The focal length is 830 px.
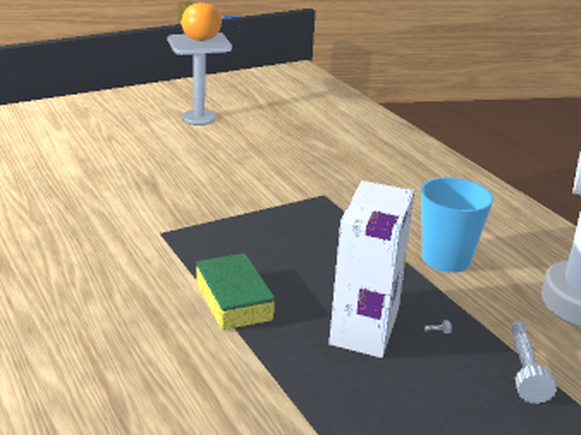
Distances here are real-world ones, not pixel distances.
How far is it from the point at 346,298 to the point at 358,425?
0.139m

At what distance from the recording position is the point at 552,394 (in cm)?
91.1

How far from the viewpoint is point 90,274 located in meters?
1.067

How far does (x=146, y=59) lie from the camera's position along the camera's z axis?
162.4 centimetres

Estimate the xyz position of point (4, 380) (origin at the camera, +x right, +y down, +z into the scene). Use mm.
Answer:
(-307, 176, 886)

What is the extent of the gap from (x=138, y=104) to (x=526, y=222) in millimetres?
734

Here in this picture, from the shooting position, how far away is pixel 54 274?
3.481 ft

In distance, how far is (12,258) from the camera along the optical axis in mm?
1085

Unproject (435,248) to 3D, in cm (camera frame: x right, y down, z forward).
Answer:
(18.7, 3.9, 111.1)

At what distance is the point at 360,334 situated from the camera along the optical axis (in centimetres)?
95.6

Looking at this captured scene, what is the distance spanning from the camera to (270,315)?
3.282 feet

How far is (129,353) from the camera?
94.0 cm

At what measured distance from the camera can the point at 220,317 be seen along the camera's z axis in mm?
977

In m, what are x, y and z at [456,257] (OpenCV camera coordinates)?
(0.212, 0.050, 1.110)

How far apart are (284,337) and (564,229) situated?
0.492m
